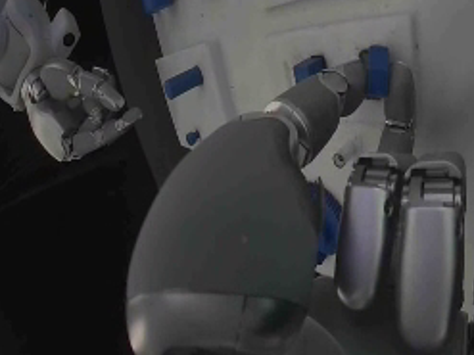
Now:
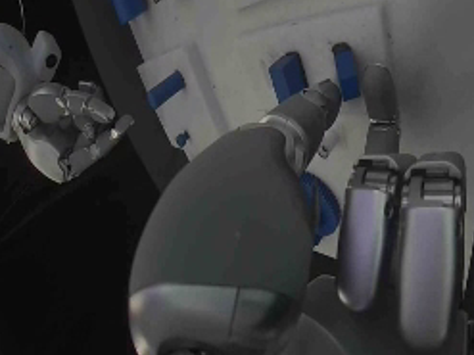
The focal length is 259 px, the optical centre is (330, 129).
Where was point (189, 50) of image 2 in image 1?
[211, 47]
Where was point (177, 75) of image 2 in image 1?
[196, 71]
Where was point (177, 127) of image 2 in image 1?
[188, 125]
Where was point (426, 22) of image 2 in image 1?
[454, 35]
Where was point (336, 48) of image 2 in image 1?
[364, 54]
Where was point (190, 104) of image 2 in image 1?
[206, 102]
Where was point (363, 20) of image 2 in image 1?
[392, 28]
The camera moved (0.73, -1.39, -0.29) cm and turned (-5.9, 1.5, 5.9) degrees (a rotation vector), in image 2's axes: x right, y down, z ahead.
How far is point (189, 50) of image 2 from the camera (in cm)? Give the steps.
Same point in image 1: (211, 47)
Lens distortion: too large to triangulate
Estimated depth ≈ 21.7 cm
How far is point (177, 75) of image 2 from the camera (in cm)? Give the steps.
Same point in image 1: (196, 71)
Lens distortion: too large to triangulate
Estimated depth ≈ 23.4 cm
